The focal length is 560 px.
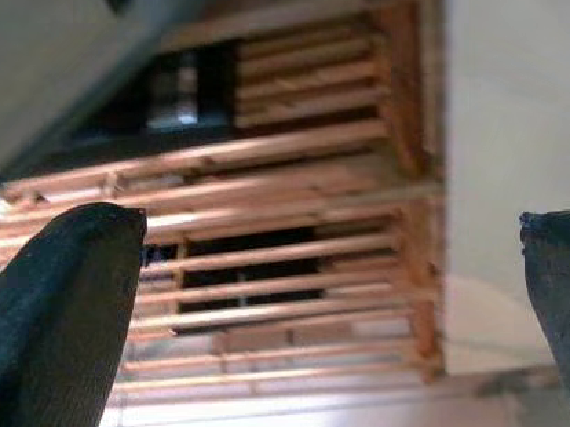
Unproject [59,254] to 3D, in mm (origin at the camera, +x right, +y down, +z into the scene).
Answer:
(-30, 5, 75)

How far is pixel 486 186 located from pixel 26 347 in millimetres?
408

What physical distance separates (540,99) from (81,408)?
347 millimetres

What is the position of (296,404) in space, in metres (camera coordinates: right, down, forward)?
(0.018, 0.278, 0.838)

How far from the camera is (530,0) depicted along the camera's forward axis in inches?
11.42

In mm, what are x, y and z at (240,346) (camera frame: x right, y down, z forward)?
(-70, 206, 888)

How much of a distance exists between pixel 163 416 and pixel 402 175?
0.595 metres

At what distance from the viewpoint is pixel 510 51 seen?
0.319 metres

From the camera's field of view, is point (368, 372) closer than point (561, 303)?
No

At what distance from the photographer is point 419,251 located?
557 mm

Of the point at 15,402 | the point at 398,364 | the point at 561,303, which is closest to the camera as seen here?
the point at 15,402

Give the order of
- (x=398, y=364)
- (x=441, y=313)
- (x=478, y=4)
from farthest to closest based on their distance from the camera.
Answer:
1. (x=398, y=364)
2. (x=441, y=313)
3. (x=478, y=4)

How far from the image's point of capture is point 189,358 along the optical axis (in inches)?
35.12

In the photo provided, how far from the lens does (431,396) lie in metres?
0.814

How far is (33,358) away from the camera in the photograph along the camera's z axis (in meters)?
0.063

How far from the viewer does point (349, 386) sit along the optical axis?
84.1 cm

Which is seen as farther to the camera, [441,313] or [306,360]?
[306,360]

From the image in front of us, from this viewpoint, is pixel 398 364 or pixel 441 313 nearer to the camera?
pixel 441 313

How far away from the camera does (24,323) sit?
65mm

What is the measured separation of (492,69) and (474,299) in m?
0.317

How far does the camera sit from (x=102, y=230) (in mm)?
83

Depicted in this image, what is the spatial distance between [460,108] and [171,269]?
0.461 m

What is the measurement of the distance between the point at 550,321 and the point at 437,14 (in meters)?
0.256
